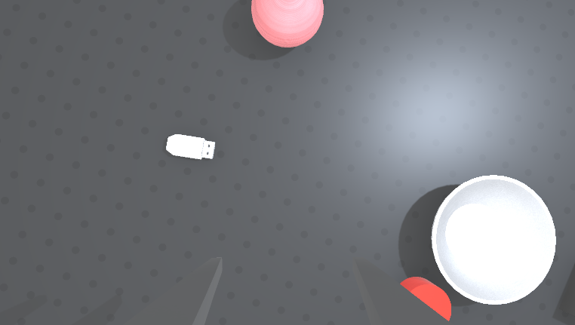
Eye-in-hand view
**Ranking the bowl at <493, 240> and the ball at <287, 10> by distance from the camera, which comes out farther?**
The bowl.

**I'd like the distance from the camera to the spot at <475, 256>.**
316 mm.

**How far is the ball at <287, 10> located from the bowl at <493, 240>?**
256 mm.

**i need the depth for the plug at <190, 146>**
304 mm.

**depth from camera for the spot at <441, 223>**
310 mm.

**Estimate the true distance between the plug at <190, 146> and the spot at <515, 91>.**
289 mm.

